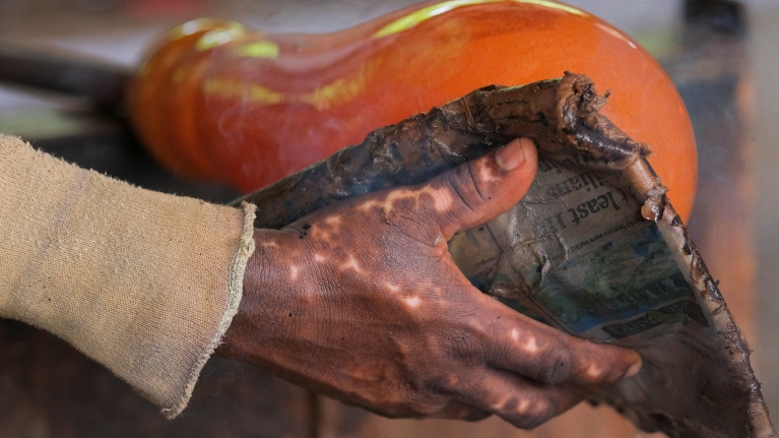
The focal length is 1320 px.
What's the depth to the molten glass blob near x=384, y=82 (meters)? Maybe 0.622 m.
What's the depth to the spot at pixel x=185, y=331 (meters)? Maybe 0.560 m.
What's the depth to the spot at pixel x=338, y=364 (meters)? Maybe 0.590 m.
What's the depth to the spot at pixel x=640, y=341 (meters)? Maybe 0.610 m.
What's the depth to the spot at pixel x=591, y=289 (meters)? Maybe 0.588 m.
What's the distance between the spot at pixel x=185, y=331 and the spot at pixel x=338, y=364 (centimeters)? Close to 7.1 cm.
